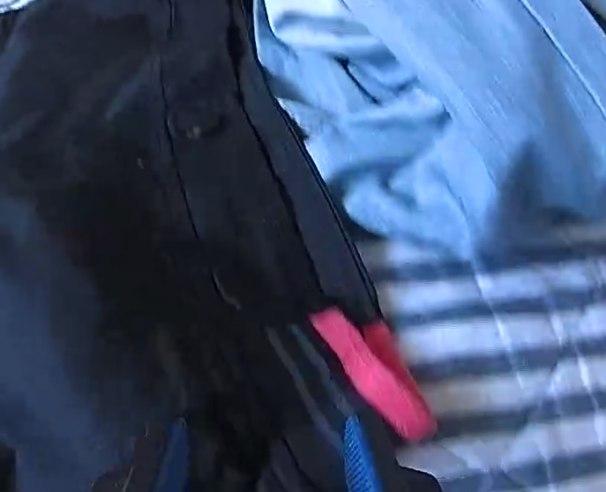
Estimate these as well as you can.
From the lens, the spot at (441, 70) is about 17 centimetres away.
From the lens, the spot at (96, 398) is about 17 centimetres away.
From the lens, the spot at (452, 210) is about 19 centimetres away.
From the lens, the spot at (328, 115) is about 24 centimetres away.
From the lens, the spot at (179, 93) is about 28 centimetres away.
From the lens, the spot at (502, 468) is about 16 centimetres away.
